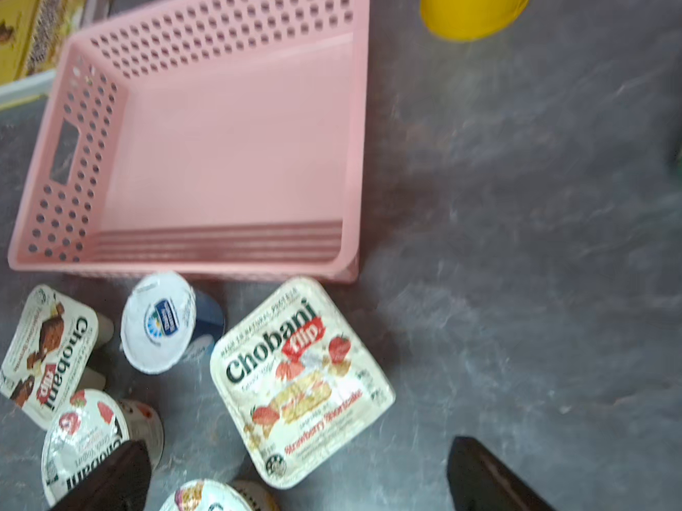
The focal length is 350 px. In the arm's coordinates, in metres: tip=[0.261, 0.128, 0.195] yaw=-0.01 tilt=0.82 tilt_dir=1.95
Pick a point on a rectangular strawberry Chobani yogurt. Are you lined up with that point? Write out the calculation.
Rectangular strawberry Chobani yogurt: at (304, 388)
Going straight down, the gripper lands at: (378, 409)
Error right in the picture ≈ -0.051 m
Error up in the picture ≈ 0.009 m
Picture right, in the arm's axes = (cos(yaw), sin(yaw)) = (cos(-0.01), sin(-0.01)) = (1.000, -0.010)
Picture up, in the arm's axes = (-sin(yaw), cos(yaw)) = (0.010, 1.000)
Move = error right × picture right + error up × picture up = -0.051 × (1.000, -0.010) + 0.009 × (0.010, 1.000) = (-0.051, 0.010) m
Target = tip + move = (0.261, 0.128) + (-0.051, 0.010) = (0.210, 0.138) m
Distance to move = √((-0.051)² + 0.010²) = 0.052 m
Lined up (within 0.02 m)? 0.052 ≥ 0.02, so no
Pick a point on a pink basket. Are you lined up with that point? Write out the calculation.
Pink basket: at (194, 170)
Going straight down, the gripper lands at: (378, 409)
Error right in the picture ≈ -0.190 m
Error up in the picture ≈ 0.217 m
Picture right, in the arm's axes = (cos(yaw), sin(yaw)) = (cos(-0.01), sin(-0.01)) = (1.000, -0.010)
Picture up, in the arm's axes = (-sin(yaw), cos(yaw)) = (0.010, 1.000)
Move = error right × picture right + error up × picture up = -0.190 × (1.000, -0.010) + 0.217 × (0.010, 1.000) = (-0.188, 0.219) m
Target = tip + move = (0.261, 0.128) + (-0.188, 0.219) = (0.073, 0.347) m
Distance to move = √((-0.188)² + 0.219²) = 0.289 m
Lined up (within 0.02 m)? 0.289 ≥ 0.02, so no
